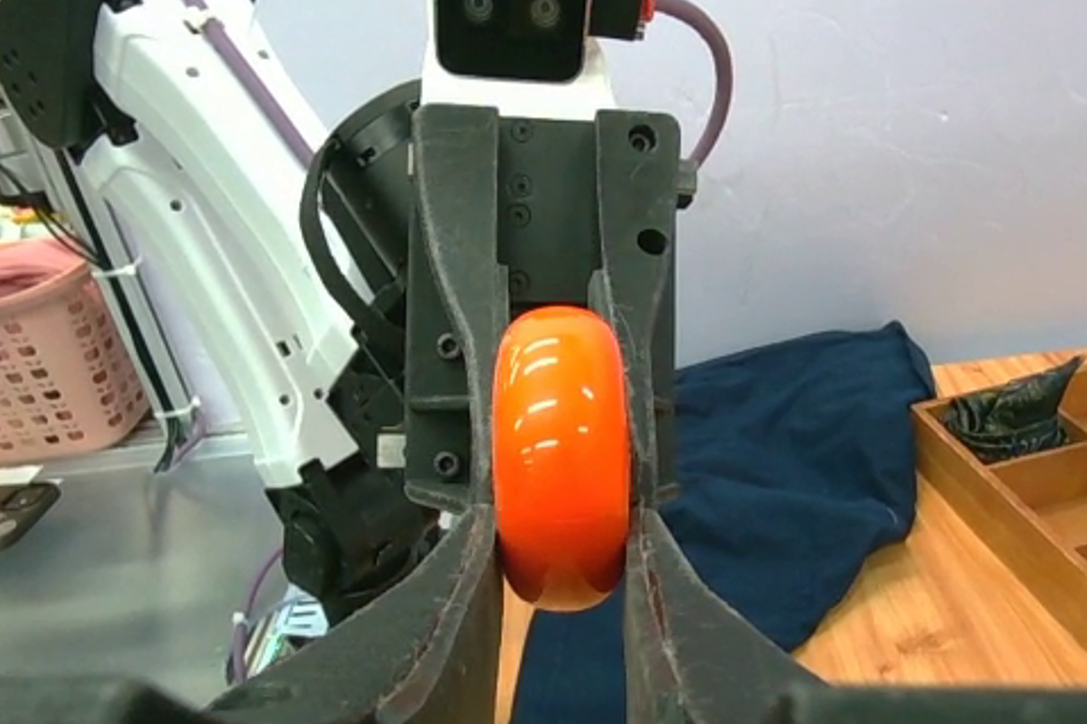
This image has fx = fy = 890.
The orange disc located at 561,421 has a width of 2cm.
